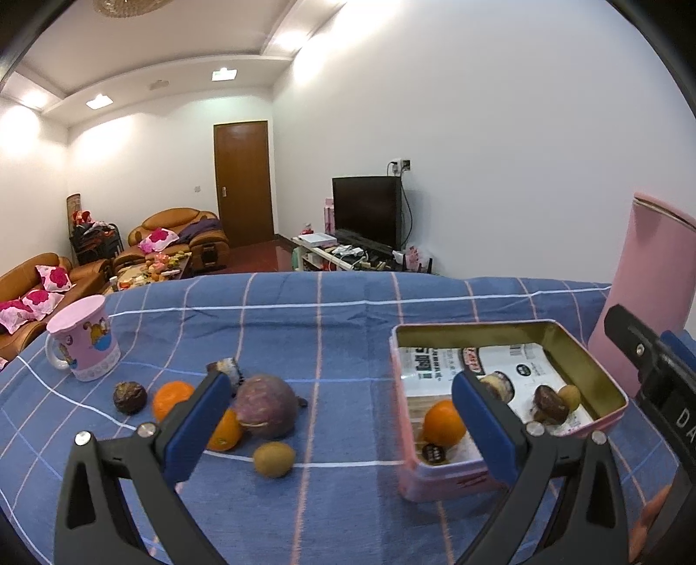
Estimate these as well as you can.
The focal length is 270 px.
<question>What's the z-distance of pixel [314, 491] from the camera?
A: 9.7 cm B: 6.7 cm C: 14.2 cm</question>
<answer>C</answer>
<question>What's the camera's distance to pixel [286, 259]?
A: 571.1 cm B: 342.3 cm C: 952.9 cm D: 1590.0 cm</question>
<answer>B</answer>
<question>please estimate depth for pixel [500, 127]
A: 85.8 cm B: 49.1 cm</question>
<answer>A</answer>
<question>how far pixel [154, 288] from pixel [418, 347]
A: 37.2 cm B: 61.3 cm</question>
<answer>A</answer>
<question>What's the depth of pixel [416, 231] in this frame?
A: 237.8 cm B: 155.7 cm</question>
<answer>B</answer>
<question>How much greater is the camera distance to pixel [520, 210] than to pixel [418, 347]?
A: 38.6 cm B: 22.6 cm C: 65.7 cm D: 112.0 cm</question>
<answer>C</answer>
